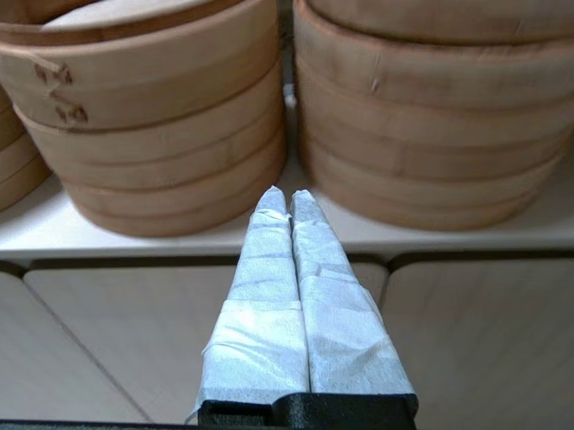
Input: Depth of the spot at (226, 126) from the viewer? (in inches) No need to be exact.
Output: 13
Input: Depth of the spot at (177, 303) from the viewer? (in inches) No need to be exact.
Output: 19
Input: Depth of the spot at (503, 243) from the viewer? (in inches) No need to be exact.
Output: 16
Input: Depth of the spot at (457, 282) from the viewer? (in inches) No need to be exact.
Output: 17
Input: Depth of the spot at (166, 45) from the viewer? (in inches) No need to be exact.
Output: 11
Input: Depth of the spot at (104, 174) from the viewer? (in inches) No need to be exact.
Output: 14
